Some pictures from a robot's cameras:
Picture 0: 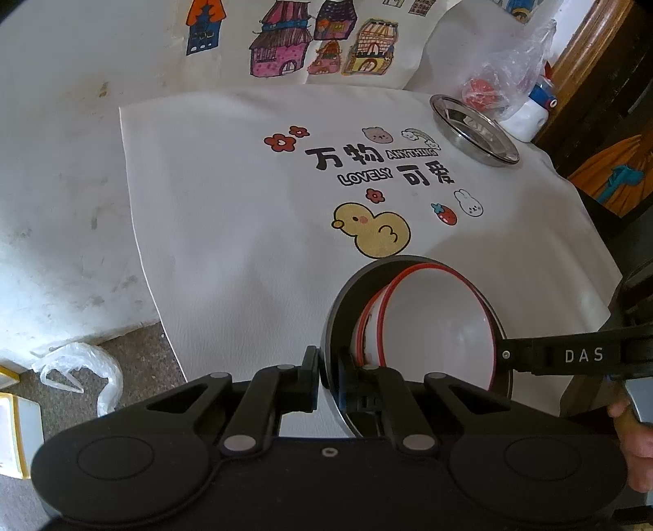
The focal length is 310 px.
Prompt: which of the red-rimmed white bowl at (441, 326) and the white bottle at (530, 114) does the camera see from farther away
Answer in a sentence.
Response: The white bottle is deeper.

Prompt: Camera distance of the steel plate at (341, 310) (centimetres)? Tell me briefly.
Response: 14.6 centimeters from the camera.

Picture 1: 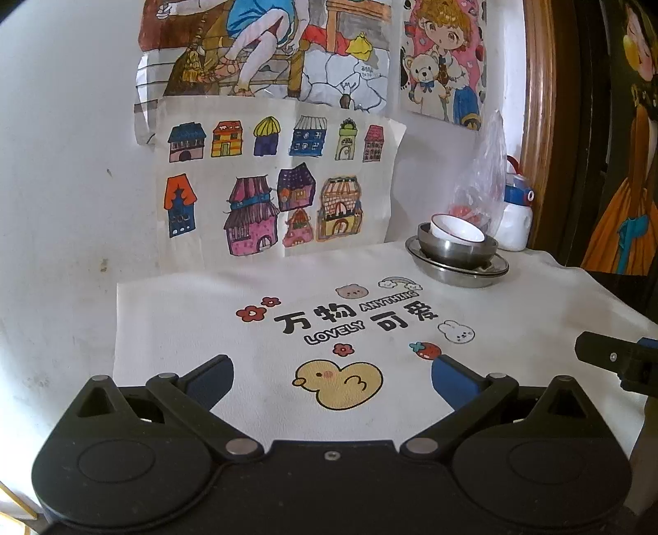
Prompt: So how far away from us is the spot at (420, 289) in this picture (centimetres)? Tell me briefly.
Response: About 39.6 centimeters from the camera.

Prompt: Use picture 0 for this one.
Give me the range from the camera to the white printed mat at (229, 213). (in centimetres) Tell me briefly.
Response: Around 22.5 centimeters.

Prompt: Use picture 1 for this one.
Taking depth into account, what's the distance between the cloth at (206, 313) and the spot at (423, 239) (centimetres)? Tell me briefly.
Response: ~30.4 centimeters

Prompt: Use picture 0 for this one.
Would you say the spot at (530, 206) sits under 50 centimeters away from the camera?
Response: Yes.

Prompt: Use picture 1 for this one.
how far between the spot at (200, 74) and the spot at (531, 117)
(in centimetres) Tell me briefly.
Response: Roughly 66.8 centimeters in a straight line.

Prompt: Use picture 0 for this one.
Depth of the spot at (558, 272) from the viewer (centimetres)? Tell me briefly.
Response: Estimated at 32.4 centimeters.

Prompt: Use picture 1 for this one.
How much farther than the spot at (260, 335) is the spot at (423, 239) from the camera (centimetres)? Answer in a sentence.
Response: That's about 13.5 centimeters.

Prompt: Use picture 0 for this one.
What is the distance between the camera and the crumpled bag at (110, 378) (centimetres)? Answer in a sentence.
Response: The depth is 60.3 centimeters.

